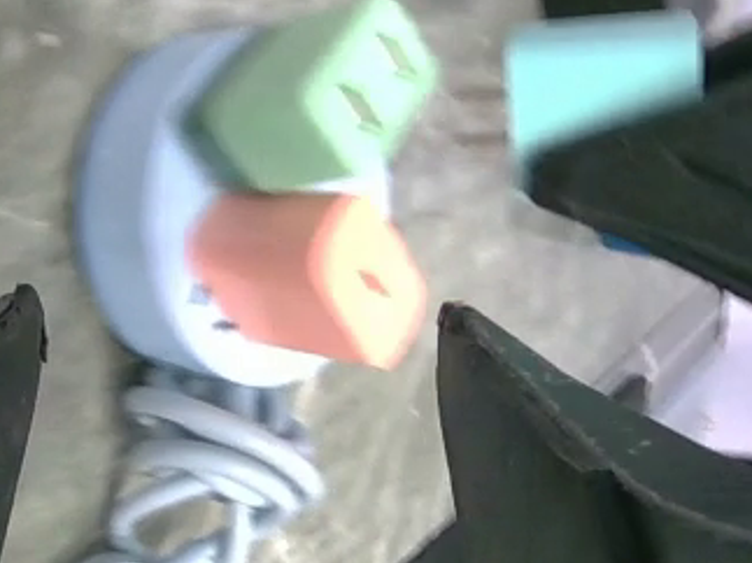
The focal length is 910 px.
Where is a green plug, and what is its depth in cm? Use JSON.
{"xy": [327, 94], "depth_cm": 19.0}
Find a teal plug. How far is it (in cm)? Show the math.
Pixel: (585, 75)
Edges: (508, 103), (702, 78)
Size in the image = √((702 - 508)² + (103 - 78)²) = 196 px
True size ≈ 4.2 cm
Distance from the camera = focal length × true size / size in the image = 910 × 4.2 / 196 = 19.5 cm
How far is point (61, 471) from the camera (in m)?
0.255
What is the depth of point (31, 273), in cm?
23.5
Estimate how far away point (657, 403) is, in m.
0.659
